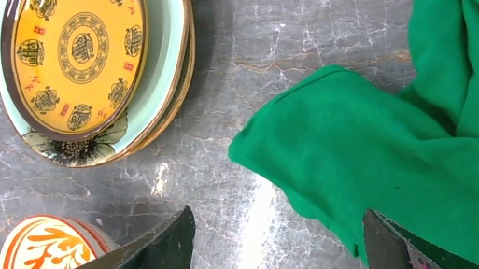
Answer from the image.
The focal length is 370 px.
> How far apart sideways are the gripper tips and the yellow-gold plate at <74, 47>, and in what direction, in inches? Tell me briefly.
6.4 in left, approximately.
> How far is the yellow-gold plate at <74, 47> beyond where the jaws currently end, along the gripper axis, in inches? Tell me briefly.
7.1 in or so.
> How far ahead of the fingertips is the green cloth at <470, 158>, measured along the gripper's pointing direction, in inches? Tell me briefly.
1.6 in from the fingertips.
> How much left-right adjustment before the fingers are lined up with the green cloth, in inches? Tell me briefly.
3.8 in right, roughly.
